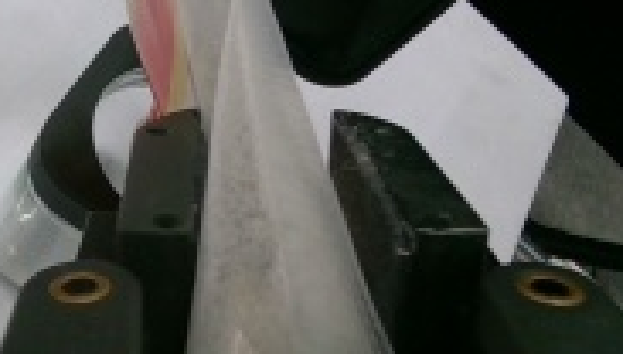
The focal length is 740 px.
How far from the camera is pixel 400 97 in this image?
0.412 meters

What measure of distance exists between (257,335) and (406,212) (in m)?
0.022

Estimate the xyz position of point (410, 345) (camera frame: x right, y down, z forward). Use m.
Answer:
(0.011, 0.019, 0.086)

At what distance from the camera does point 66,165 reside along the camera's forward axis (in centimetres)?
19.8

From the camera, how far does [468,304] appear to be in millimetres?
86

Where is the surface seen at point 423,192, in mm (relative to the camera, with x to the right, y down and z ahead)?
(13, 2, 91)

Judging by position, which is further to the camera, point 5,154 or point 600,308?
point 5,154

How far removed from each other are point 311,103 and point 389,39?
0.149 metres

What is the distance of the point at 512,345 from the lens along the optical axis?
0.238ft

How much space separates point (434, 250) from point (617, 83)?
119.4 cm

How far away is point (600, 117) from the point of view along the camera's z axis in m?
1.290

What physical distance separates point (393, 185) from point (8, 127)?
22.8 centimetres

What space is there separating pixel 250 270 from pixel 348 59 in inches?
6.39

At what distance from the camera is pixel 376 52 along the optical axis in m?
0.232

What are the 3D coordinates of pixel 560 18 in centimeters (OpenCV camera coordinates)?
(34.6, -22.6, 111.2)

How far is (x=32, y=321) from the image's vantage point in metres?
0.067

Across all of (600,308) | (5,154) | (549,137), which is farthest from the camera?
(549,137)

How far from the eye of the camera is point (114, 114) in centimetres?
22.1

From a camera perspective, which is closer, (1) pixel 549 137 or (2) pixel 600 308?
(2) pixel 600 308

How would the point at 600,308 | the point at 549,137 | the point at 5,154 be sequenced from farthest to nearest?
the point at 549,137 → the point at 5,154 → the point at 600,308

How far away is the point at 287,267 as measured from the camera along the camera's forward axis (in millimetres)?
83
